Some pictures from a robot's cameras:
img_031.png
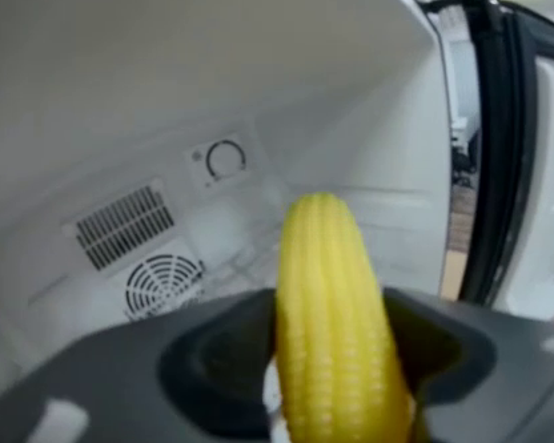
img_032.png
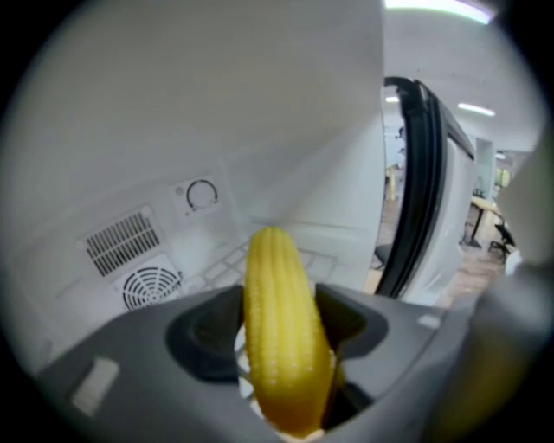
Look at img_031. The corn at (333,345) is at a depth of 7.0 cm.
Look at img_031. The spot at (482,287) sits 13.0 cm from the camera.
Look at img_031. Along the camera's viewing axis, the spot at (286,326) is 8.4 cm out.
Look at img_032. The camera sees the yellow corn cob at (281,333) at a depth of 5.8 cm.
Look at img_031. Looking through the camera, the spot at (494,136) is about 7.5 cm away.
